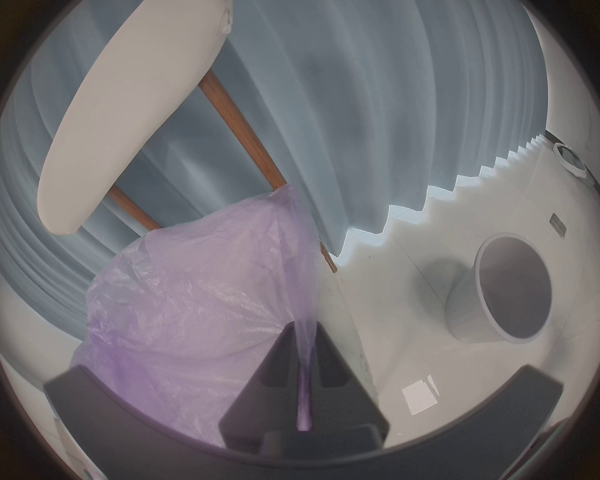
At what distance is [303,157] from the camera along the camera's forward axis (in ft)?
1.105

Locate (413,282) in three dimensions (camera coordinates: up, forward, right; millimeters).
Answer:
(-135, 438, 361)

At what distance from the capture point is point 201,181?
0.319 metres

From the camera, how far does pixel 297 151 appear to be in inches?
12.60

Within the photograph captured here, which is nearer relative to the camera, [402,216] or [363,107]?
[363,107]

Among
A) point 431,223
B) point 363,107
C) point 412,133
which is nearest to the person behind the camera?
point 363,107

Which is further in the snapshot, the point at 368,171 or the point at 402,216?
the point at 402,216

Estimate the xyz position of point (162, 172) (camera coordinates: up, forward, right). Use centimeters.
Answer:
(16.5, 31.0, -33.7)

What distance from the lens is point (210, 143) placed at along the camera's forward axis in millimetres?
281

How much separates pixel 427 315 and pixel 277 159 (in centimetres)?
57.3

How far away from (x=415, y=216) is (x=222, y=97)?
695 mm

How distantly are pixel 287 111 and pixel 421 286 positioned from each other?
58.6cm

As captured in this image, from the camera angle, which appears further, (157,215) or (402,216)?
(402,216)

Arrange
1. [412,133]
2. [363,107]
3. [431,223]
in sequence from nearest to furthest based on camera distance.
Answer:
[363,107] → [412,133] → [431,223]

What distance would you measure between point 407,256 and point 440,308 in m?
0.200

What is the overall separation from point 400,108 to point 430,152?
6.07 inches

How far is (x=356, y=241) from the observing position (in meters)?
0.615

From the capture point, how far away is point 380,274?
0.501 metres

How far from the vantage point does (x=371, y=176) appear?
396mm

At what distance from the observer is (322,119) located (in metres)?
0.322

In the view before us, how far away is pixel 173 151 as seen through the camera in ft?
0.822

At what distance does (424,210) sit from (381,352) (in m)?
0.542

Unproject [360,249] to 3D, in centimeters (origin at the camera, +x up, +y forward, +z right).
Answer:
(-3.8, 58.9, 23.2)
